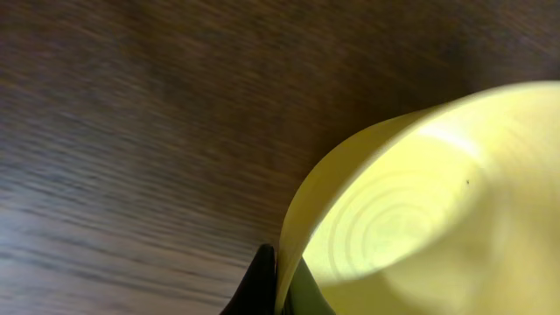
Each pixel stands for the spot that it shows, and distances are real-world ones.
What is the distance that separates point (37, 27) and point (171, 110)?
0.04 metres

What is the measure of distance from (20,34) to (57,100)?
0.80 inches

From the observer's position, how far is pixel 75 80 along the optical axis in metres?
0.09

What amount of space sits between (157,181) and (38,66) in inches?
1.97

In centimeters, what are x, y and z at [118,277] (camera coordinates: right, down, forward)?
(-6.1, 4.5, 10.6)

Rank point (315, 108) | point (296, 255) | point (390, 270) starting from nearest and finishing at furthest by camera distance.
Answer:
point (296, 255), point (315, 108), point (390, 270)

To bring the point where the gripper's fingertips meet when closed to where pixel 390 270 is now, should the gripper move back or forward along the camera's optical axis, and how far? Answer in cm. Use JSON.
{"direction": "forward", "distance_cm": 2.8}

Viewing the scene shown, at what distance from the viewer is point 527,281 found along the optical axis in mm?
123

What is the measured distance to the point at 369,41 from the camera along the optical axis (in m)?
0.10

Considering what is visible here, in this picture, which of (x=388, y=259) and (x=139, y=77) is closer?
(x=139, y=77)

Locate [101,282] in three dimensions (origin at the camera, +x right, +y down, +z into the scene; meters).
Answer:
(-0.067, 0.047, 0.106)

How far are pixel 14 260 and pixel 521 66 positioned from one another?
7.93 inches

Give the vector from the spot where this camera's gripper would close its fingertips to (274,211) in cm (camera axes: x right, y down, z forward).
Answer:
(-0.2, -1.3, 1.4)

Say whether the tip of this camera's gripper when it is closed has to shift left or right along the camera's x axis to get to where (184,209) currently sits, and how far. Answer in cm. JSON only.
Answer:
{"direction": "left", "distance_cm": 3.5}

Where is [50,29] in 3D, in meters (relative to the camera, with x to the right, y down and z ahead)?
(-0.070, -0.039, 0.085)

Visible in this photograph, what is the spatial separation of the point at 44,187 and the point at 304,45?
0.330 ft

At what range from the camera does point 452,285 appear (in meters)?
0.13

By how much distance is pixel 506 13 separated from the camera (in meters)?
0.10

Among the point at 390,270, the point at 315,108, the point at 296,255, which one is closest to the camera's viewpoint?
the point at 296,255

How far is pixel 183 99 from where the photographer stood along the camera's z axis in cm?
9.5

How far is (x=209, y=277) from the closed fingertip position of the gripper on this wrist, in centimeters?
3.5

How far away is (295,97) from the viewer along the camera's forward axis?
10.0 cm

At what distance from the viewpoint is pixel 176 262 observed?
0.355 feet

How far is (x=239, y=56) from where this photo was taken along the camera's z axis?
0.10 metres

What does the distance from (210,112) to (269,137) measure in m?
0.02

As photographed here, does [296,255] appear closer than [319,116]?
Yes
